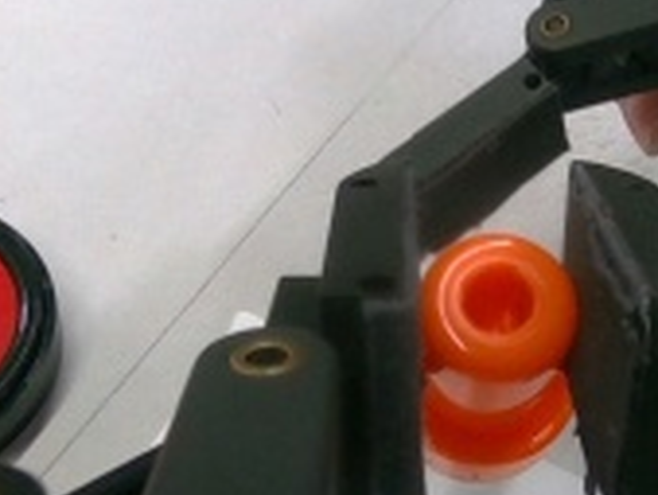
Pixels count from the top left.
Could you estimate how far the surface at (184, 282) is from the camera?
I'd say 20.3 cm.
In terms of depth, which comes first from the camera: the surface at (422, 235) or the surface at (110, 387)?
the surface at (422, 235)
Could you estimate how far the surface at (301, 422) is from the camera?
7.0 cm, roughly.
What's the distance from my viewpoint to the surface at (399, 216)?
Estimated at 9.9 cm.
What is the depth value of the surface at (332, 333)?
The surface at (332, 333) sits about 8.6 cm away.
